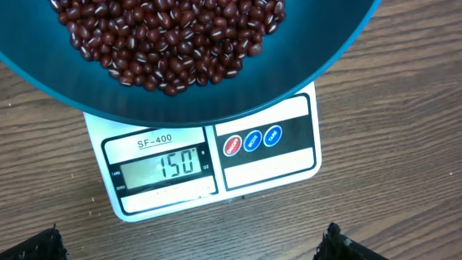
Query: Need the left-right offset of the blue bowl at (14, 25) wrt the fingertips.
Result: Left 73 millimetres.
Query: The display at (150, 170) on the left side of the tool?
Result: Yes.
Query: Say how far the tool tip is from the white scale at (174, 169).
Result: 93 millimetres.
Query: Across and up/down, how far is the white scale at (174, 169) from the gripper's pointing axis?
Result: Left 15 millimetres; down 21 millimetres.
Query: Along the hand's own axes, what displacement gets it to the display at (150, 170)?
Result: Left 31 millimetres; down 21 millimetres; forward 87 millimetres.
